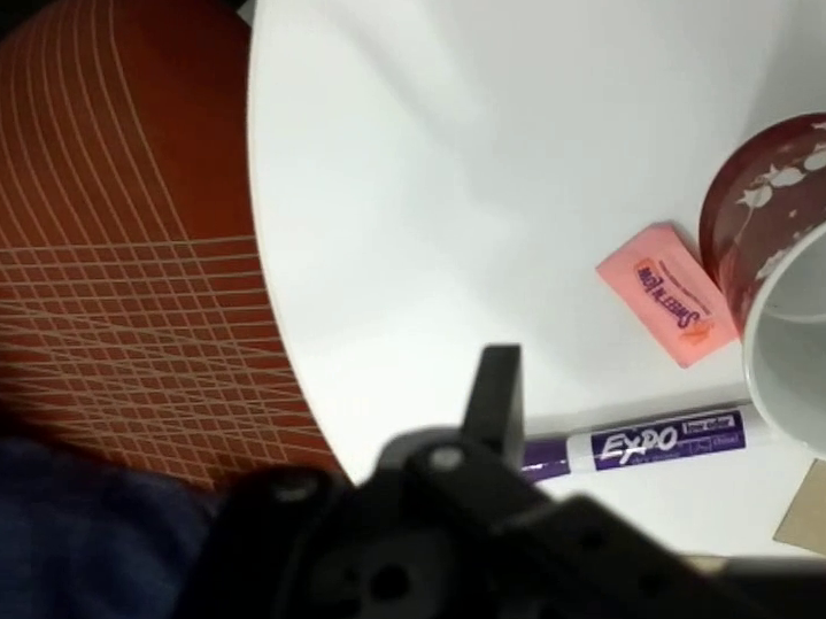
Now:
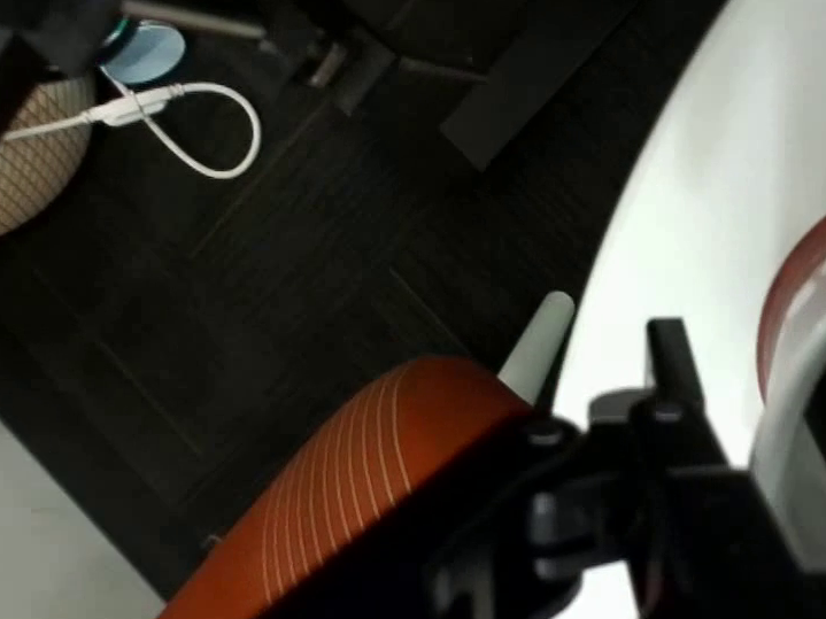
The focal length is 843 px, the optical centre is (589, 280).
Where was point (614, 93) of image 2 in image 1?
out of view
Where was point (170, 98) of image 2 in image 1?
out of view
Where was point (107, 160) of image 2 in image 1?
out of view
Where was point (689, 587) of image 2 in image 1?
on the gripper
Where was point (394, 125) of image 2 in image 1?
out of view
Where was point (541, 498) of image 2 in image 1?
on the gripper
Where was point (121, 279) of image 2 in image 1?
out of view
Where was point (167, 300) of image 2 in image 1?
out of view
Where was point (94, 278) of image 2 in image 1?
out of view
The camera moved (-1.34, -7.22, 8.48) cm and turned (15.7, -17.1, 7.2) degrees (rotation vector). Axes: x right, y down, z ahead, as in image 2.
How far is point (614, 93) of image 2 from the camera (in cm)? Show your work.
In image 1: out of view, so can't triangulate
Depth: about 91.9 cm
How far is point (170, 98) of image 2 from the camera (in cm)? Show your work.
In image 1: out of view, so can't triangulate
Depth: about 102.9 cm
